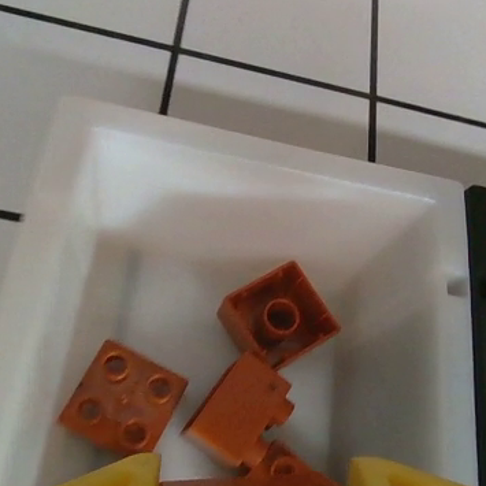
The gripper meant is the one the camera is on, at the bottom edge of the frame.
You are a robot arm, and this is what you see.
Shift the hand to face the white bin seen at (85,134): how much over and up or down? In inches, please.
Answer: left: 1.7 in, up: 1.8 in
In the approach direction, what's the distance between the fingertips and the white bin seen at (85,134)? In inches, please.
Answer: about 3.0 in
